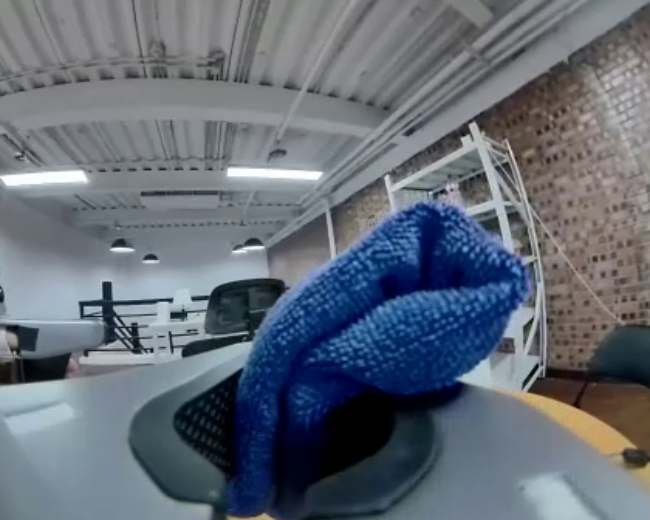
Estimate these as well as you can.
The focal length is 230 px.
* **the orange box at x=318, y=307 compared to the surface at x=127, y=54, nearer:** not visible
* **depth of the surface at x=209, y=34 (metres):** 1.10
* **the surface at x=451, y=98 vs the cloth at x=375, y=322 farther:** surface at x=451, y=98
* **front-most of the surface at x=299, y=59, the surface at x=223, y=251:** surface at x=299, y=59
